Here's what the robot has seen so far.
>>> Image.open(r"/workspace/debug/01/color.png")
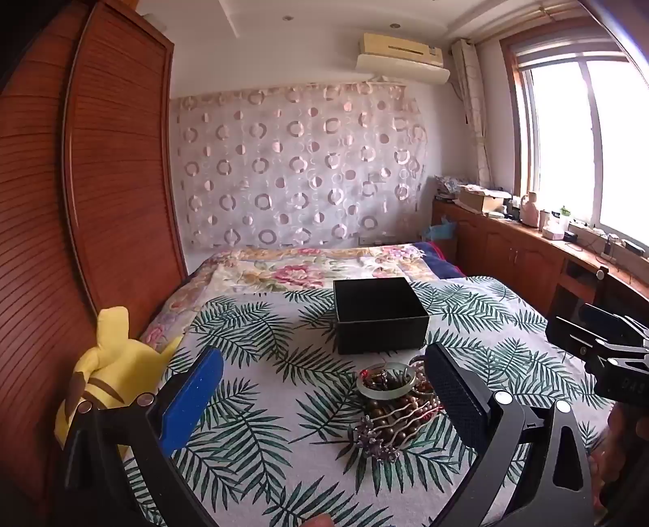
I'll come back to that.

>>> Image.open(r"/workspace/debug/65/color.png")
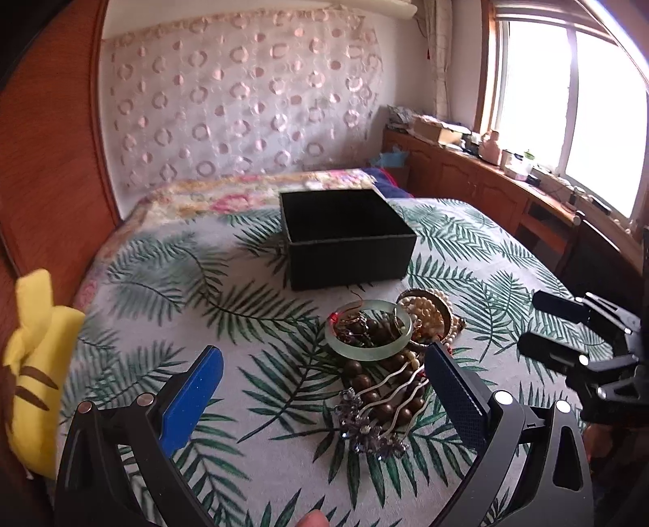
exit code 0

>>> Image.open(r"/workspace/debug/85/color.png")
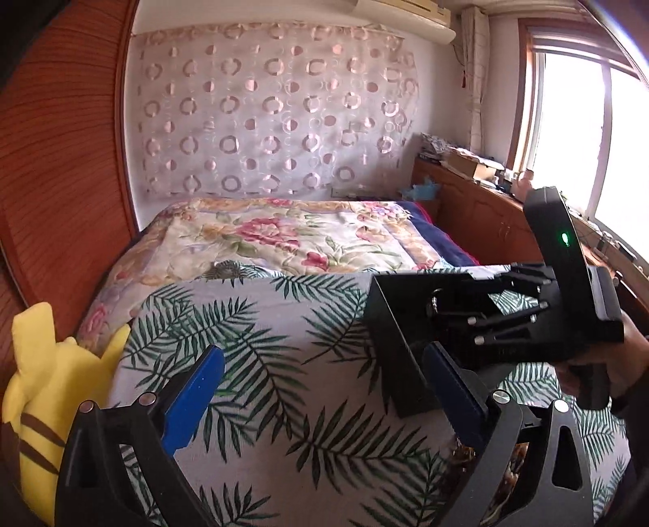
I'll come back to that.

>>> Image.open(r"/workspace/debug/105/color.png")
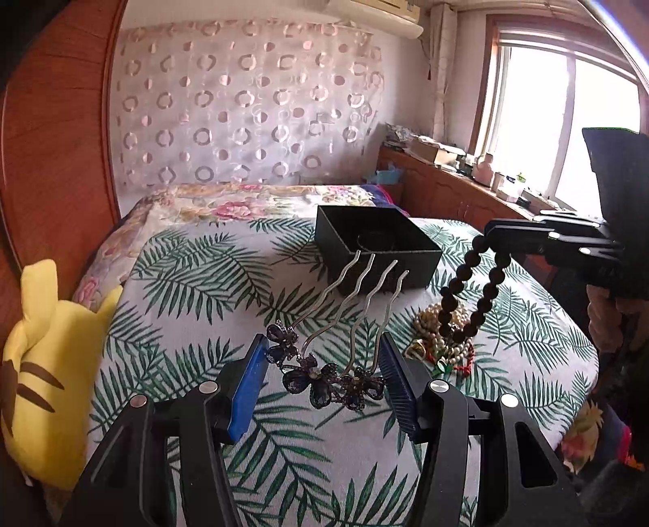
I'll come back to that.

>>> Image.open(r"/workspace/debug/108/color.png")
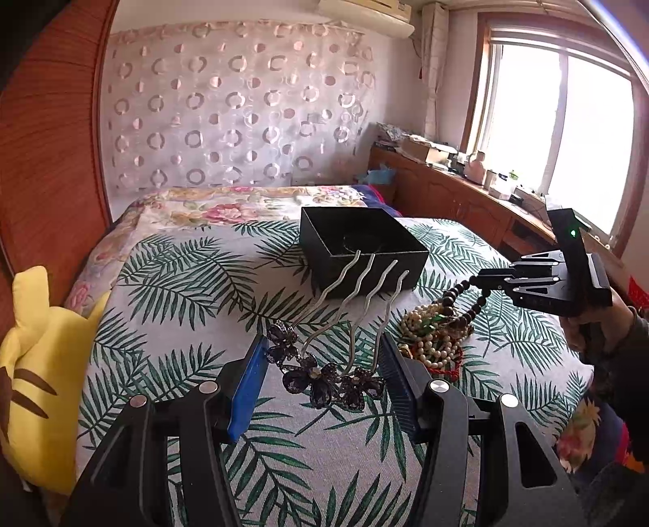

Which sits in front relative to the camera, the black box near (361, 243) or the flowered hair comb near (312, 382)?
It's the flowered hair comb.
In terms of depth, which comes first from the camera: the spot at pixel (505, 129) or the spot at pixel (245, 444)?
Closer: the spot at pixel (245, 444)
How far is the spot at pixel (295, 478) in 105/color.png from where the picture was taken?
That's 13 centimeters.
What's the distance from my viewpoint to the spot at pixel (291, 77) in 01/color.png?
168 centimeters from the camera.
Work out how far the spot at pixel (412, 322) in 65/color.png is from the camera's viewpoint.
I'd say 21 centimeters.
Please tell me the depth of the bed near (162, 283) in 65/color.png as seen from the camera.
25 centimeters.
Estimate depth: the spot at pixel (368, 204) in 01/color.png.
That's 222 centimeters.
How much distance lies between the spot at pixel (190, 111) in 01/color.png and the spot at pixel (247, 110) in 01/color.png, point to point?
That's roughly 56 centimeters.
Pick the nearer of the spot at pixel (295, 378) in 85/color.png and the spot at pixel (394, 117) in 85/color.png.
The nearer one is the spot at pixel (295, 378) in 85/color.png.
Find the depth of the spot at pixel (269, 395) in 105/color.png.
About 18 centimeters.
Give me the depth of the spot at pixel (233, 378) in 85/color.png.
20 centimeters, roughly.
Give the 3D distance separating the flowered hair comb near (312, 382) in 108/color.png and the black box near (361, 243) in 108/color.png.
It comes to 29 centimeters.
